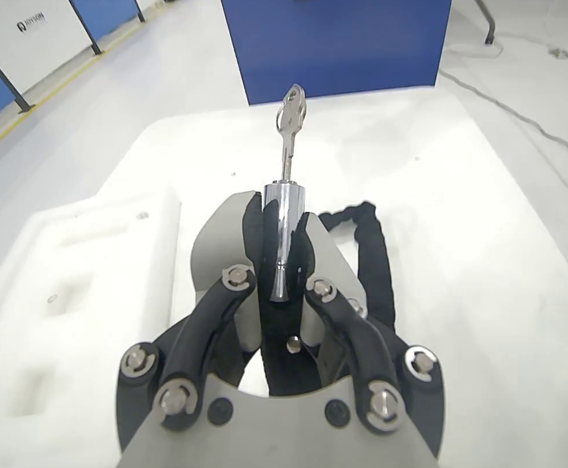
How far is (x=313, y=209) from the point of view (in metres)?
0.343

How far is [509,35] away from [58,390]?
2982 millimetres

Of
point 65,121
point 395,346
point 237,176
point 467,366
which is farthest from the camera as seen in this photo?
point 65,121

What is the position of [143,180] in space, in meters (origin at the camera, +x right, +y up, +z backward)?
(-0.230, 0.087, -0.439)

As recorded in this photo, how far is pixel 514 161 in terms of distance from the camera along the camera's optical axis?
3.779 ft

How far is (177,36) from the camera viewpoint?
3.122m

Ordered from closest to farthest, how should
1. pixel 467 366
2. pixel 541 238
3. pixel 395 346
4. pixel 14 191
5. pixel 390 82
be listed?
pixel 395 346, pixel 467 366, pixel 541 238, pixel 390 82, pixel 14 191

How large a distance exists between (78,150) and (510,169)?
2486 millimetres

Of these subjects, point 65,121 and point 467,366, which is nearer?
point 467,366

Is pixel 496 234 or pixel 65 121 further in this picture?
pixel 65 121

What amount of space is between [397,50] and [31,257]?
2.196ft

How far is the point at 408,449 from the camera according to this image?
53mm

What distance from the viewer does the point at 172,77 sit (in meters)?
2.311

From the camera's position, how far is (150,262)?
0.945ft

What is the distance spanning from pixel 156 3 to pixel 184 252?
634.6 centimetres

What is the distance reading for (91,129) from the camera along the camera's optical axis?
1.967 m

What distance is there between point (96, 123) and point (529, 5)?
3.904 metres

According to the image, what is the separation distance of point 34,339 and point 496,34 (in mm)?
2977

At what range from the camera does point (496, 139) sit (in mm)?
1252

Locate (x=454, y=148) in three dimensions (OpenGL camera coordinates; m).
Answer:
(0.234, 0.118, -0.369)

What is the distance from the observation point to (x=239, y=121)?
51.2 centimetres

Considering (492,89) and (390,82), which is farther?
(492,89)

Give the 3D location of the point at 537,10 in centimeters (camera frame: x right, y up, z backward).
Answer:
(222.1, 193.7, -209.5)
